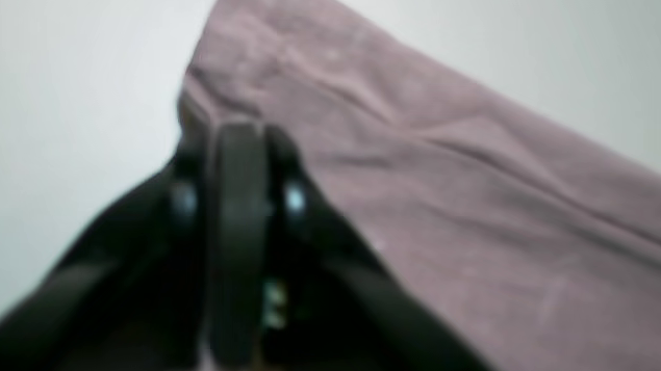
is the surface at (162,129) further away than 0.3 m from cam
No
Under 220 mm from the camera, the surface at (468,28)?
Yes
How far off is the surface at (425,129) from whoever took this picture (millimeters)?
157 mm
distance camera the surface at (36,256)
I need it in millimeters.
121 mm
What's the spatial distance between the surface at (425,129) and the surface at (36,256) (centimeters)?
10.3 cm
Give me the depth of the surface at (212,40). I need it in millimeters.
145 mm
